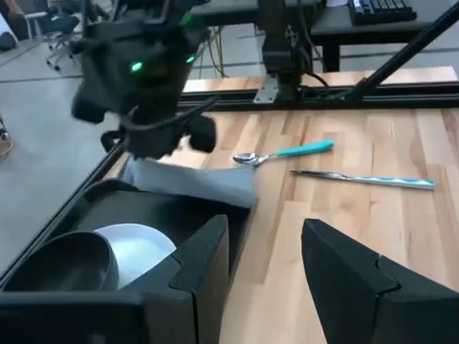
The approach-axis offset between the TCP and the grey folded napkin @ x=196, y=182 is 37 cm.
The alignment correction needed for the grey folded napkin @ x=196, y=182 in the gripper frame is 8 cm to the left and 13 cm down.
